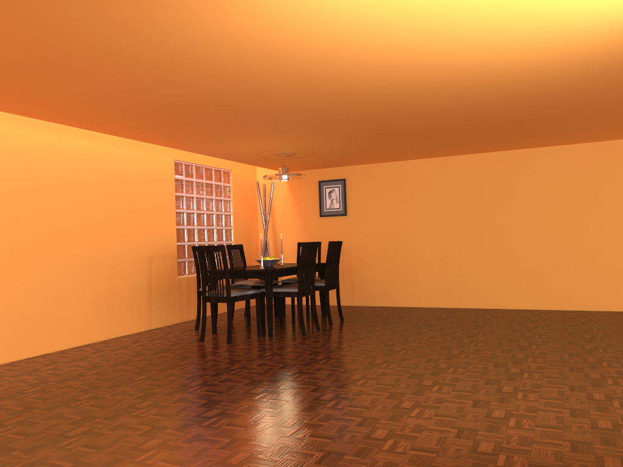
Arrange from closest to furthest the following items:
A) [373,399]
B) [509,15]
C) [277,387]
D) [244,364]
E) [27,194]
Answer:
[509,15], [373,399], [277,387], [244,364], [27,194]

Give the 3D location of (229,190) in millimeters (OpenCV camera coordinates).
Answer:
(-1005, -534, 6626)

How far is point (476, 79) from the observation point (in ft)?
10.3

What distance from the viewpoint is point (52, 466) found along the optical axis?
2004mm

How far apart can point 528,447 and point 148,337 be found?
3595mm

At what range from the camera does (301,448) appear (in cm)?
210

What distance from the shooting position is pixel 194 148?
16.5 feet

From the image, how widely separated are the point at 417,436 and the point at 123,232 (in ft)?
11.9

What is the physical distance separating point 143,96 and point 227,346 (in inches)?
79.5

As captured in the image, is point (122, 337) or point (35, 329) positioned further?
point (122, 337)

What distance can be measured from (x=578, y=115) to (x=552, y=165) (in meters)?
1.51

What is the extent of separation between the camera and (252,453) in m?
2.07

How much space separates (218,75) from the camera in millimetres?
2905

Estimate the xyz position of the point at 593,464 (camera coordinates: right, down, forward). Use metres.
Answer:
(0.97, 0.80, 1.86)

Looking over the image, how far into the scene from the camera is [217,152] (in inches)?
209

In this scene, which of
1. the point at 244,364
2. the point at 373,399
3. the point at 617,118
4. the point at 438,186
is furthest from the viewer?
the point at 438,186

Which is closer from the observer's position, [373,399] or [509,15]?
[509,15]

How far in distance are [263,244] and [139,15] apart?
4764 mm

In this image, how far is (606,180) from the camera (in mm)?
5435

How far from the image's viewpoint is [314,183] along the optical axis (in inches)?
269

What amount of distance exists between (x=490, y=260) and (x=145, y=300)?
3.65 metres

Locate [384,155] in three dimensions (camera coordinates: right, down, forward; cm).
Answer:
(79, -85, 587)
